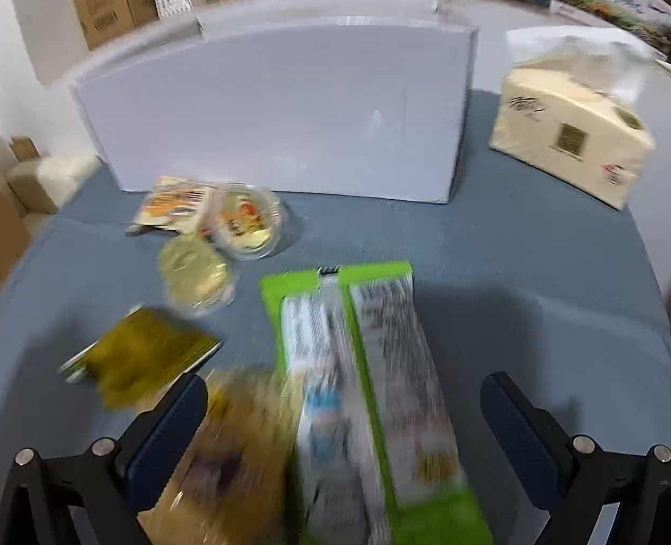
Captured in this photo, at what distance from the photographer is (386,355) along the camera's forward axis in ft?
0.433

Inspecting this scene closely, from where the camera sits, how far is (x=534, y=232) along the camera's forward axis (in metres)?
0.191

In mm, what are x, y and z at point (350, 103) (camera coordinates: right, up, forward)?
(8, 94, 164)

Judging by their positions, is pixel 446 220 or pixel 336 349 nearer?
pixel 336 349

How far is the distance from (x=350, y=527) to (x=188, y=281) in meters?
0.143

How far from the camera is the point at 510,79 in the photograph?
0.638ft

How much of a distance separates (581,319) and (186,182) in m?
0.282

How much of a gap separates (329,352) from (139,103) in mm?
209

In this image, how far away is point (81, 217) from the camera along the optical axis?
0.246 meters

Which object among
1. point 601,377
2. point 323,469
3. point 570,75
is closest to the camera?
point 323,469

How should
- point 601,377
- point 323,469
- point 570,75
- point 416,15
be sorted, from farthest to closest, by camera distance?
point 416,15
point 570,75
point 601,377
point 323,469

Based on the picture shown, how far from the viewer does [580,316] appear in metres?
0.150

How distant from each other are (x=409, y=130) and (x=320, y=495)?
0.183m

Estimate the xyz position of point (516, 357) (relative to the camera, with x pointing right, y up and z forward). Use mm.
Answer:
(90, -42, 142)

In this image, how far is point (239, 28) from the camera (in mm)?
290

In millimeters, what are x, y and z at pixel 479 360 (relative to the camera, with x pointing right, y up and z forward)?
(69, -42, 143)

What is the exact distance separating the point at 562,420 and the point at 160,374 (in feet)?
0.631

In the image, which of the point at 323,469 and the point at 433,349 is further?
the point at 433,349

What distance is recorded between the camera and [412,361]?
131mm

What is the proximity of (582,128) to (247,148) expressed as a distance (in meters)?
0.248

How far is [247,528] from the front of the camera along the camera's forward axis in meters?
0.092

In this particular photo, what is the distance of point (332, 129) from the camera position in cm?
18.1

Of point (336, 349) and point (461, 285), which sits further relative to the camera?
point (461, 285)
